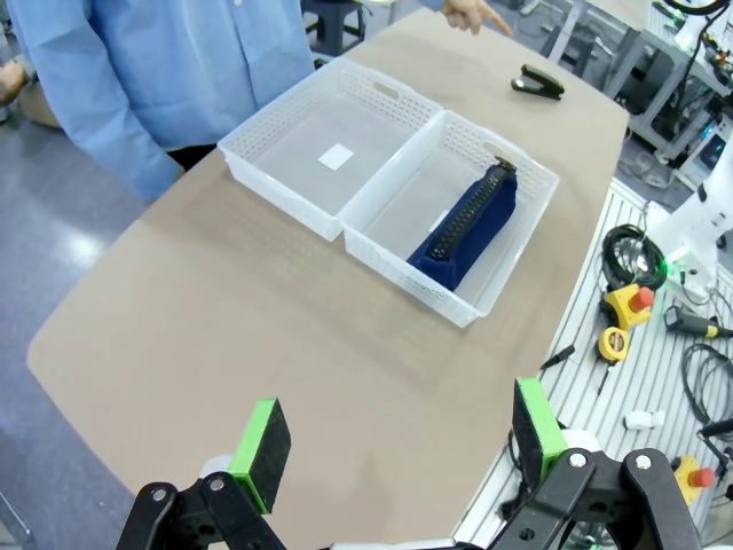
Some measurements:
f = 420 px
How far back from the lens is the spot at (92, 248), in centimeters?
149.0 cm.
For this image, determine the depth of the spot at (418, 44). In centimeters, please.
82.8 cm.
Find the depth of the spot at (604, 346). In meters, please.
0.662 m.
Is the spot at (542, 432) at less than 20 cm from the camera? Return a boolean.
True
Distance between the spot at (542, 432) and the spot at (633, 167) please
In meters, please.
2.515 m.
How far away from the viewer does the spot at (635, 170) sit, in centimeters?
200.0 cm.
